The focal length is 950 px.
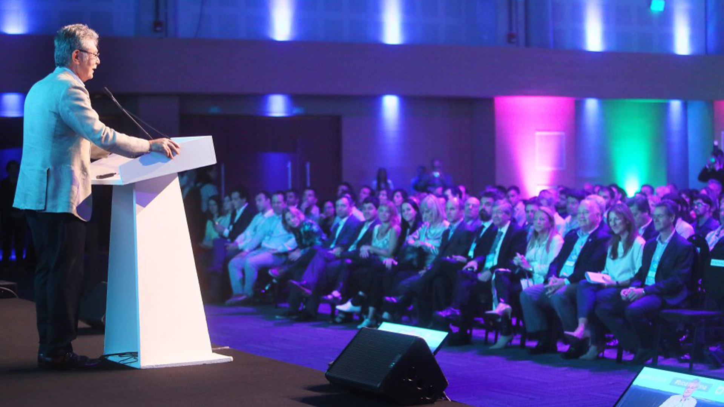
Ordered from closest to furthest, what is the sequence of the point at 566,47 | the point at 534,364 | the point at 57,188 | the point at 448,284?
1. the point at 57,188
2. the point at 534,364
3. the point at 448,284
4. the point at 566,47

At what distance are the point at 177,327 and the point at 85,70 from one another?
1.20 meters

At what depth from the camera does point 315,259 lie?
8906mm

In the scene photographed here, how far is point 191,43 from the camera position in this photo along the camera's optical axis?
13.7 metres

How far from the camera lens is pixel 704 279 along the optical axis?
611 cm

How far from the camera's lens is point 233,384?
3.76 meters

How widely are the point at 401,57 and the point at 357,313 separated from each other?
272 inches

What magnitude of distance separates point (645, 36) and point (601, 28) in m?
0.92

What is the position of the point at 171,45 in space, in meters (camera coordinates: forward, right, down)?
(13.66, -2.75, -2.28)

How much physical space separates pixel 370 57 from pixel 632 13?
5247 mm

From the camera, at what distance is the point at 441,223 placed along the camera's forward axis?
8.09 metres

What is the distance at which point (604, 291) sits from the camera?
638 centimetres

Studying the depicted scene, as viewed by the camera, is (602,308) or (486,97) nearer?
(602,308)

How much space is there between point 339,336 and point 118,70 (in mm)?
7292

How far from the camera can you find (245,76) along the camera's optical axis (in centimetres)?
1399

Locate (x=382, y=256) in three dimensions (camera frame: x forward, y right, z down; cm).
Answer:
(835, 18, 47)

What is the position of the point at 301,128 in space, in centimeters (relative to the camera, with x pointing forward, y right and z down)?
(1522, -98, -120)

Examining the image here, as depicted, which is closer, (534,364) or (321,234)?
(534,364)

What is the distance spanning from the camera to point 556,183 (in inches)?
623

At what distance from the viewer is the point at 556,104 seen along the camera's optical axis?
1587 centimetres

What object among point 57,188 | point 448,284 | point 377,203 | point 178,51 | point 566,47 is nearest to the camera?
point 57,188

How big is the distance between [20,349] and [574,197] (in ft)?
18.7
